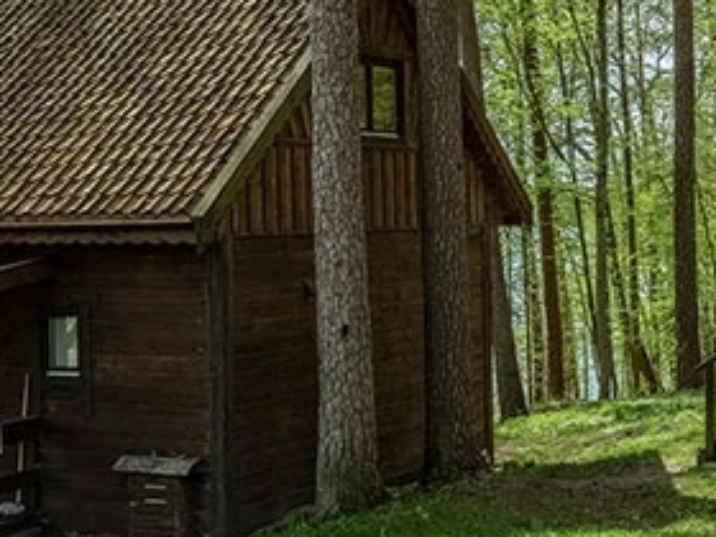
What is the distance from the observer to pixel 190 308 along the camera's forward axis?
40.0 feet

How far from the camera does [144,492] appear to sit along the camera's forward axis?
12.3 m

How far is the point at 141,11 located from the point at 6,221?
138 inches

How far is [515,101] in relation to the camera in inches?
1081

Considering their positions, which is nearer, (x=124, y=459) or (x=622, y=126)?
(x=124, y=459)

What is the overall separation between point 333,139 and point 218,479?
128 inches

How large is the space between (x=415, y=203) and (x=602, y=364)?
14.0 metres

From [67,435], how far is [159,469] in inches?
52.8

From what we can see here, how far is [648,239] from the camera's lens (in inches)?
1187

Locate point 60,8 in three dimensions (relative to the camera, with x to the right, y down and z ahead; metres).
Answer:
(-3.41, -3.03, 15.85)

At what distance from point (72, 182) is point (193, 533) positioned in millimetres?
3444

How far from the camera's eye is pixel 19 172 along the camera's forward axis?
1325 cm

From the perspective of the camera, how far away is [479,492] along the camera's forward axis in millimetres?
11875

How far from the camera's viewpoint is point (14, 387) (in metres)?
13.3

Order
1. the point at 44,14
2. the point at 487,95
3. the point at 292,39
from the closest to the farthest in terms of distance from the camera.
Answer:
the point at 292,39
the point at 44,14
the point at 487,95

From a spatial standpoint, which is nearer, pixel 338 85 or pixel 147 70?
pixel 338 85

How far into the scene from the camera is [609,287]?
105 feet

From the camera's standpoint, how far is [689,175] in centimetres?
1889

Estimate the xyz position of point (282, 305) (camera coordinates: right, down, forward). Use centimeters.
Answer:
(-70, 36, 1283)

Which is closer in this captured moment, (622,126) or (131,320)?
(131,320)

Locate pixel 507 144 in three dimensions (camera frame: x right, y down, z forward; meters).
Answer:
(3.24, -2.67, 27.92)

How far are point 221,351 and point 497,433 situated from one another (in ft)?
25.4

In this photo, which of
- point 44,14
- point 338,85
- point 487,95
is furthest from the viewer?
point 487,95
